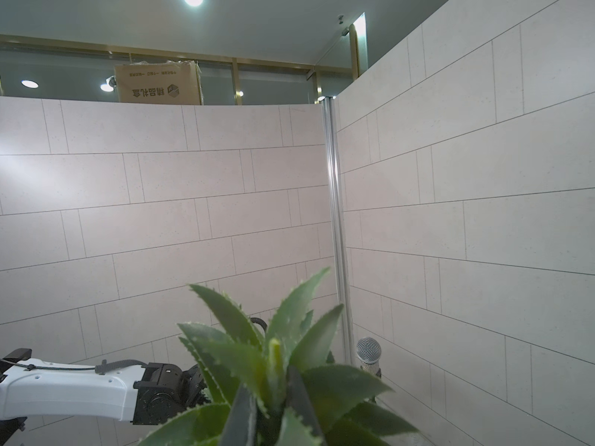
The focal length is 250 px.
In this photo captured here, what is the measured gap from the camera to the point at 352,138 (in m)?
0.814

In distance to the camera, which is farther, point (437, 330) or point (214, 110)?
point (214, 110)

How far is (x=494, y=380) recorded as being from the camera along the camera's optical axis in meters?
0.540

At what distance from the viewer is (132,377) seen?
35.9 cm

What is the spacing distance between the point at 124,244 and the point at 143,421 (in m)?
0.445

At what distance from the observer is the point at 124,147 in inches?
25.24

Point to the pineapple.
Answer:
[231, 355]

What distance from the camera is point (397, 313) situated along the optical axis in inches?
29.34

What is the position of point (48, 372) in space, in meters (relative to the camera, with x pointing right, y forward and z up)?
(-0.351, 0.303, -0.197)

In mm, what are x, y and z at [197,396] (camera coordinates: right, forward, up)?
(-167, 386, -269)

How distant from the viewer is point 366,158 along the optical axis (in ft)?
2.523

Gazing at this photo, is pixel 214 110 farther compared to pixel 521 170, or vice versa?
pixel 214 110

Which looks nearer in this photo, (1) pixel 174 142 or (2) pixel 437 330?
(2) pixel 437 330

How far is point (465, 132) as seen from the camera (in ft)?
1.754

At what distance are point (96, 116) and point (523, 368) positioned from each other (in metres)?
1.077

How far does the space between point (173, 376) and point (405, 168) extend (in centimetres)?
65.6

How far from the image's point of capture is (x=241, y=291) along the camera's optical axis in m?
0.783

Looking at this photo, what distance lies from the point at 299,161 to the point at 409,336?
59.6cm
